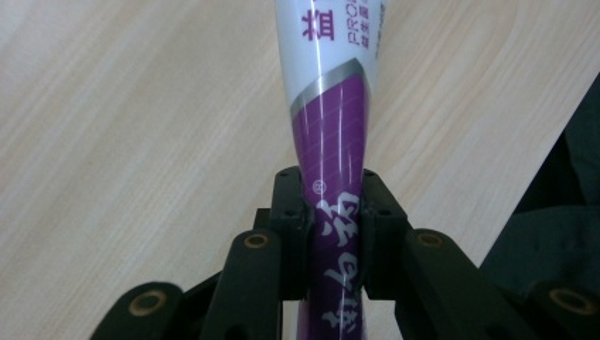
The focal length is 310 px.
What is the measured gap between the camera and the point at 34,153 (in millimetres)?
146

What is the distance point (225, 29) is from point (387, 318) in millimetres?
160

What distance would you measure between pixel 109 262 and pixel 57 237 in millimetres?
28

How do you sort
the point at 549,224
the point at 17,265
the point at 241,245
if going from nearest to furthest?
the point at 241,245, the point at 17,265, the point at 549,224

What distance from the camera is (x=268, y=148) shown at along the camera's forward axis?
150 millimetres

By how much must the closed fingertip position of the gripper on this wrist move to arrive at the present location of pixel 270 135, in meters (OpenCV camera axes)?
(-0.024, -0.025, 0.037)

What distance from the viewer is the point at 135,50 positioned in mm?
151

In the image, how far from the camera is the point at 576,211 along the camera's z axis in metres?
0.233

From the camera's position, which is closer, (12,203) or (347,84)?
(347,84)

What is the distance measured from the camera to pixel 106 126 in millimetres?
148

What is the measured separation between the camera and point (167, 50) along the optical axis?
0.151 meters

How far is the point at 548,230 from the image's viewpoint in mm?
237

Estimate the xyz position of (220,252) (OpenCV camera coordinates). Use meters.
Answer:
(-0.038, 0.039, 0.146)

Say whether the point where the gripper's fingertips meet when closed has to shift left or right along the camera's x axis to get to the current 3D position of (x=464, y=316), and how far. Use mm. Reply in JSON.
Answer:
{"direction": "right", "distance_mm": 17}

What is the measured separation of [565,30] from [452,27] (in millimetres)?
59

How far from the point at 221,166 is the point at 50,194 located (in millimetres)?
82

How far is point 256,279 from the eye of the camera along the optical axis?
0.057 m

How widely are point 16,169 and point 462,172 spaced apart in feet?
0.710

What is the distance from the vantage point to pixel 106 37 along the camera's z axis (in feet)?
0.494

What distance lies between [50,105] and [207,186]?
0.282 feet

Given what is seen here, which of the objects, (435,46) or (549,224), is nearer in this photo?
(435,46)

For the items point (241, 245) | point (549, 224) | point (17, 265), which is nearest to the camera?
point (241, 245)

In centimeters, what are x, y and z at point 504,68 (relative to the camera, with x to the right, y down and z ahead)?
(10.5, -5.2, 15.6)

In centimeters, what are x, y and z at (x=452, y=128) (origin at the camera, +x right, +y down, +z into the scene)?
(7.6, -2.1, 15.3)

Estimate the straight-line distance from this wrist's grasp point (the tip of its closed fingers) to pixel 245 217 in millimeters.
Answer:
52

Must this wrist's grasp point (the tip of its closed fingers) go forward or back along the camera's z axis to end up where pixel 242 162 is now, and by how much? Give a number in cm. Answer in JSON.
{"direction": "forward", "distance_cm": 3.6}
